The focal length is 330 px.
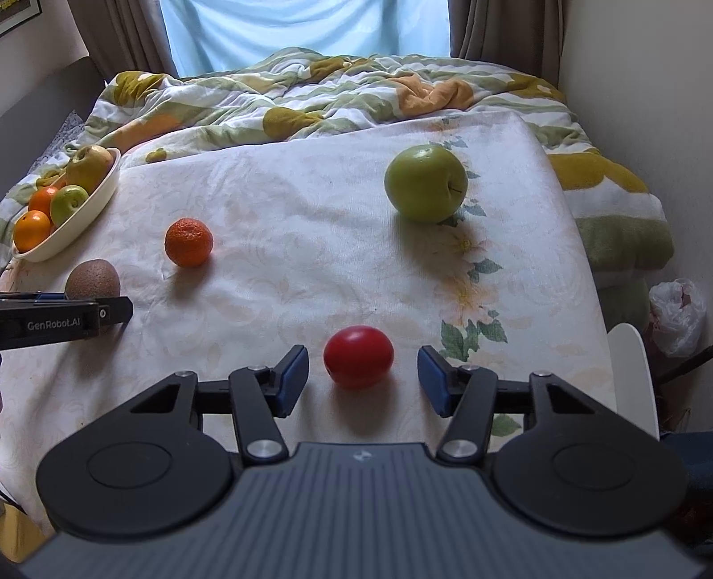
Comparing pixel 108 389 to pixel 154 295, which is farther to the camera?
pixel 154 295

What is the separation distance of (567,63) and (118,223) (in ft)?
4.361

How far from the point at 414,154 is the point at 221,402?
179 millimetres

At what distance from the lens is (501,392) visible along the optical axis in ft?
0.282

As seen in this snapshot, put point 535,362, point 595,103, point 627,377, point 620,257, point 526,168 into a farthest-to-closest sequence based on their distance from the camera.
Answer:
1. point 595,103
2. point 620,257
3. point 526,168
4. point 535,362
5. point 627,377

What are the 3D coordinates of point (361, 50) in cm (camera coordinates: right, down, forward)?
(0.4, -97.8, 122.3)

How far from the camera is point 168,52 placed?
1.093 metres

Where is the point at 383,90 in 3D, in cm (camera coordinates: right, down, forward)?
(5.5, -42.5, 68.7)

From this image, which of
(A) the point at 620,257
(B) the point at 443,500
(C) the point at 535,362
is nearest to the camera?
(B) the point at 443,500

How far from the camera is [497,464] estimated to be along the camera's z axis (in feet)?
0.163

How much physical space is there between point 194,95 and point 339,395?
97.6 cm

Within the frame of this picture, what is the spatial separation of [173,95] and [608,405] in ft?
3.592

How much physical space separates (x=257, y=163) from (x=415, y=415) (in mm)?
259

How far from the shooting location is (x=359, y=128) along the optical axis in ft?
1.955

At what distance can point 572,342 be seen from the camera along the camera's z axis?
14.7cm

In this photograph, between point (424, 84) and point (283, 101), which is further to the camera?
point (283, 101)

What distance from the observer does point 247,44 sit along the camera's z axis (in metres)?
1.207

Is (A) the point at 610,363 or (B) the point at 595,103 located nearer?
(A) the point at 610,363

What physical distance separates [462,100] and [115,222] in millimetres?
780

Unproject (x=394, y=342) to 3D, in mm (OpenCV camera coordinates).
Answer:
(18, 36, 172)

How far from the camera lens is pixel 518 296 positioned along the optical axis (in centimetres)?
17.6

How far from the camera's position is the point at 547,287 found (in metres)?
0.173

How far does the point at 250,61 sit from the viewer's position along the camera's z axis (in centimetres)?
126.9
